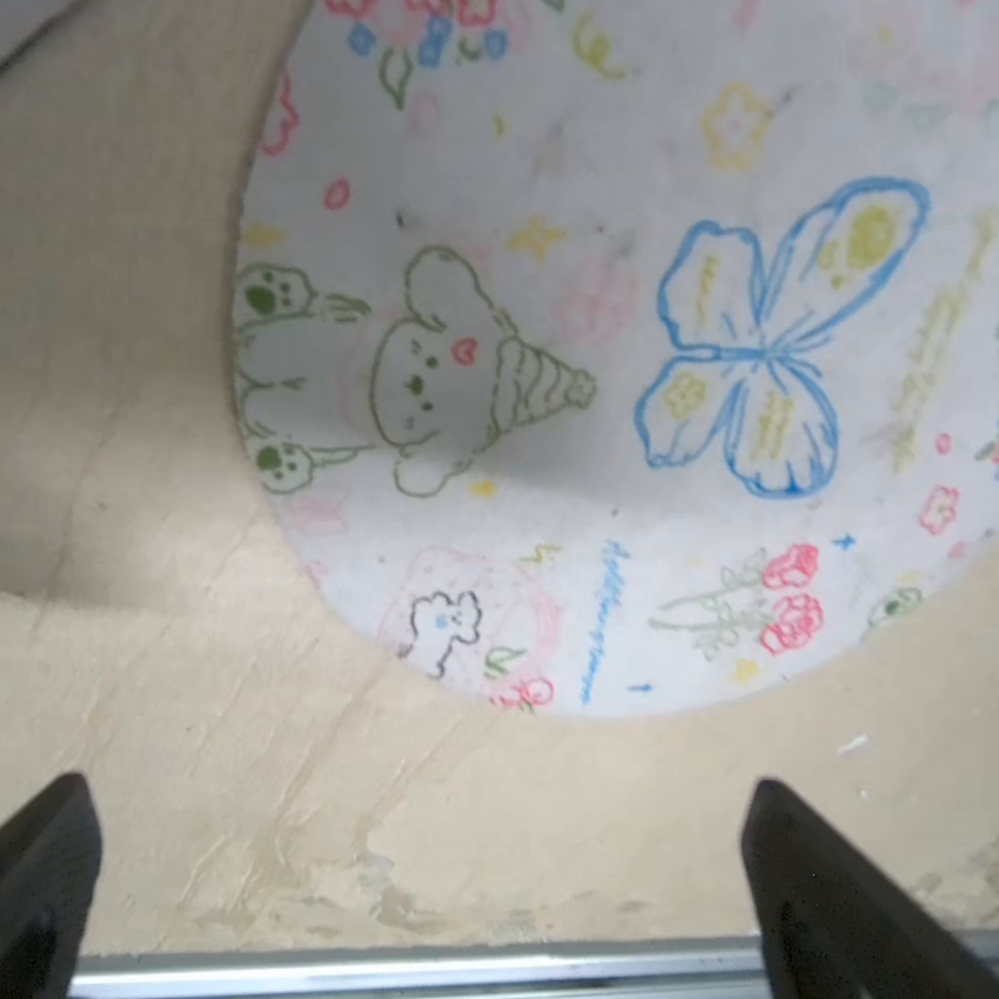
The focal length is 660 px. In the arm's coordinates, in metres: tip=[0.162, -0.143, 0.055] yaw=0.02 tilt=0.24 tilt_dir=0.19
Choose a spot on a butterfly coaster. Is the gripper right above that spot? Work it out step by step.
Butterfly coaster: pixel (749, 327)
Where the gripper would land: (401, 615)
Offset right in the image ≈ 0.067 m
Offset up in the image ≈ 0.053 m
Image right, in the arm's axes = (cos(yaw), sin(yaw)) = (cos(0.02), sin(0.02)) = (1.000, 0.020)
Image up, in the arm's axes = (-sin(yaw), cos(yaw)) = (-0.020, 1.000)
Move = offset right × image right + offset up × image up = 0.067 × (1.000, 0.020) + 0.053 × (-0.020, 1.000) = (0.066, 0.054) m
Goal = tip + move = (0.162, -0.143) + (0.066, 0.054) = (0.228, -0.089) m
Distance to move = √(0.066² + 0.054²) = 0.085 m
Lined up (within 0.02 m)? 0.085 ≥ 0.02, so no
